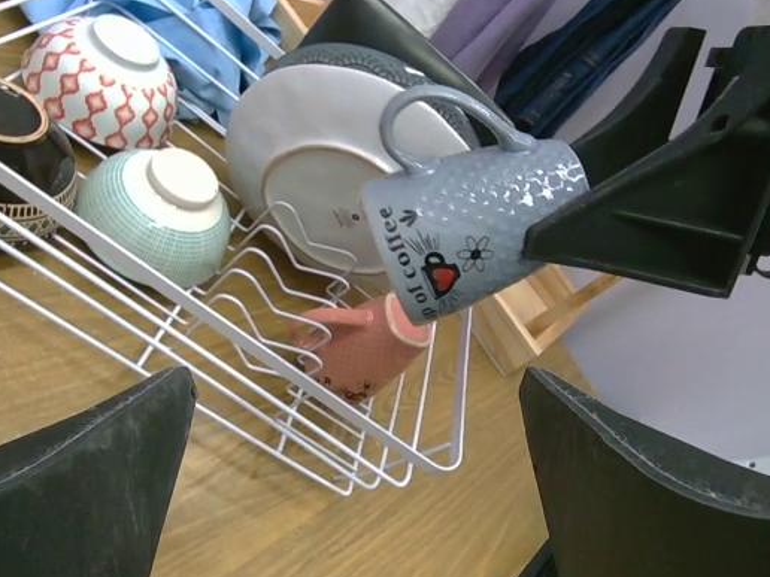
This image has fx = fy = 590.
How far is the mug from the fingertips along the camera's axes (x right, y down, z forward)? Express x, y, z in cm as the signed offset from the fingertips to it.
(4.4, -5.1, 8.4)

